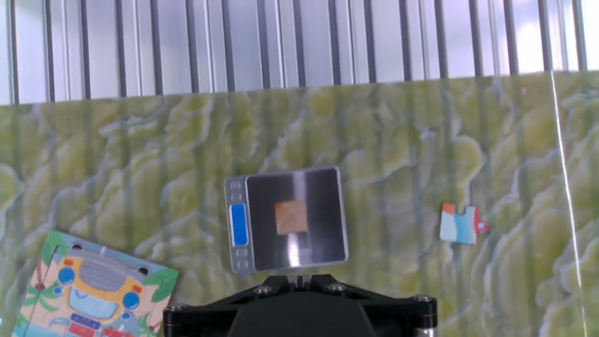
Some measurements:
<question>Looking at the tiny tan-orange cube at [290, 210], how wide is it? (in mm) A rough figure will do. Spell it out.</question>
<answer>Thirty-one millimetres.</answer>
